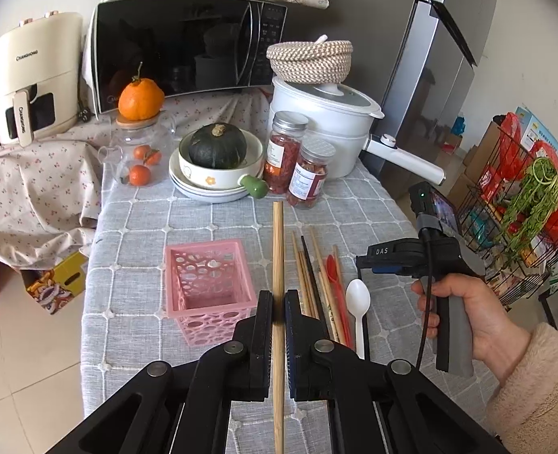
Query: Tell me the distance from the viewpoint to the red spoon at (337, 285). I need it in cm.
Result: 34.4cm
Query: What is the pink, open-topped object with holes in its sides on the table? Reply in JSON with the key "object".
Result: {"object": "plastic basket"}
Query: Which is at less depth: the green squash at (216, 156) or the white spoon at (358, 301)?
Result: the white spoon
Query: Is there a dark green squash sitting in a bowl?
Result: Yes, there is.
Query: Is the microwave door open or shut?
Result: The microwave door is shut.
